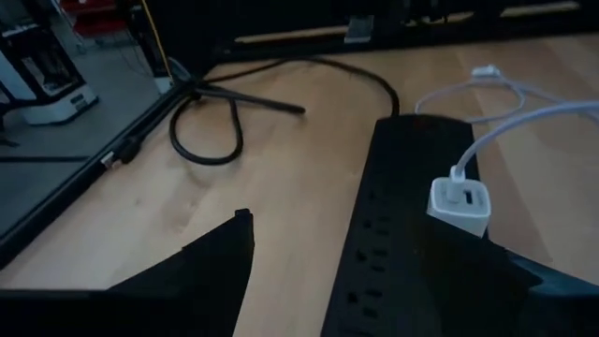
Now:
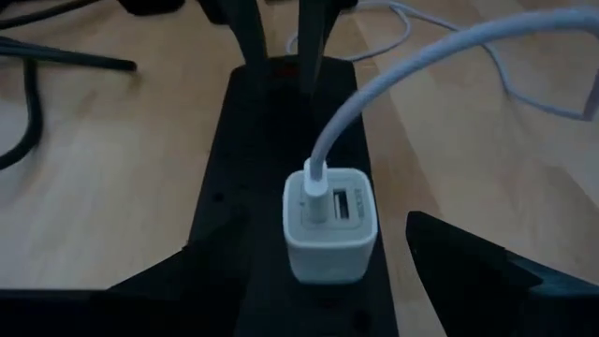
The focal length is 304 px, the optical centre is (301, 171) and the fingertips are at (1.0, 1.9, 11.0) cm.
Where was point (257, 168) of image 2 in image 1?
[399, 183]
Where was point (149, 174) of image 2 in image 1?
[313, 181]
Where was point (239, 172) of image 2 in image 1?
[386, 184]
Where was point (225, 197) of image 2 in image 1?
[376, 197]
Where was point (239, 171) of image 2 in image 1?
[385, 184]
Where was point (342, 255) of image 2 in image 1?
[467, 220]
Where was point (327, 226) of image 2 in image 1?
[458, 205]
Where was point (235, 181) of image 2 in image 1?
[383, 189]
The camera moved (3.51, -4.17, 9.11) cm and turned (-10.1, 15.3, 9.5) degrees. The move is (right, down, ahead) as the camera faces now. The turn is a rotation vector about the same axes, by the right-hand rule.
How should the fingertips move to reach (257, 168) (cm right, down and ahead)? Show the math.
Match in image 1: (399, 183)
Lens distortion: small
With the camera's turn undone = (399, 183) rotated by (10.1, -15.3, -9.5) degrees = (312, 121)
Shift in x = 312 - 257 = 55 px
Pixels from centre = 312 - 301 = 11 px
Depth = (focal length * move right - pixels from centre * move ahead) / shift = (304 * 3.51 - 11 * 9.11) / 55 = (1067.04 - 100.21) / 55 = 966.83 / 55 = 17.6 cm
Right of the camera = (x - centre x) * depth / focal length = (257 - 301) * 17.6 / 304 = -2.5 cm
Down from the camera = (y - centre y) * depth / focal length = (168 - 171) * 17.6 / 304 = -0.2 cm
From the fingertips = (right, down, depth) - fingertips = (-2.5, -0.2, 17.6) - (1.0, 1.9, 11.0) = (-3.5, -2.1, 6.6) cm
Between the fingers? no
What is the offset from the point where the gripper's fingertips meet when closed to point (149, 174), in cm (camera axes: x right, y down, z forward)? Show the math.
Match in image 1: (313, 181)
Lens distortion: small
With the camera's turn undone = (313, 181) rotated by (10.1, -15.3, -9.5) degrees = (227, 131)
Shift in x = 227 - 149 = 78 px
Pixels from centre = 227 - 301 = -74 px
Depth = (focal length * move right - pixels from centre * move ahead) / shift = (304 * 3.51 - (-74) * 9.11) / 78 = (1067.04 - (-674.14)) / 78 = 1741.18 / 78 = 22.3 cm
Right of the camera ~ -11.3 cm
Down from the camera ~ 0.2 cm
From the fingertips = (right, down, depth) - fingertips = (-11.3, 0.2, 22.3) - (1.0, 1.9, 11.0) = (-12.3, -1.7, 11.3) cm
Between the fingers? no
